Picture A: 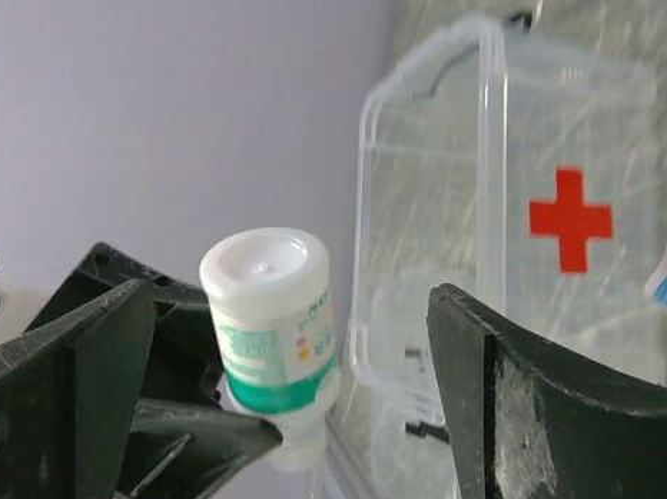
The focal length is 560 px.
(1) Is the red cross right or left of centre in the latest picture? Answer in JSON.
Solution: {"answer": "right"}
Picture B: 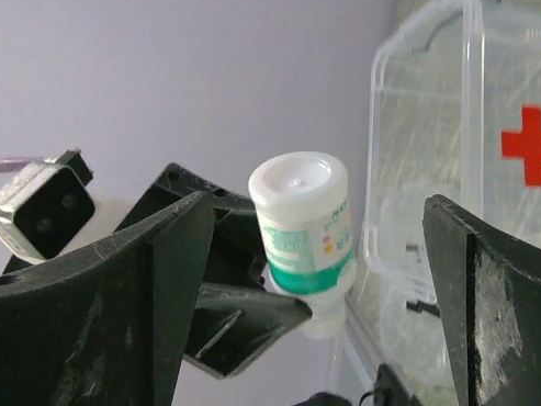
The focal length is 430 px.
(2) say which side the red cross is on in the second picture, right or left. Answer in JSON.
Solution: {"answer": "right"}
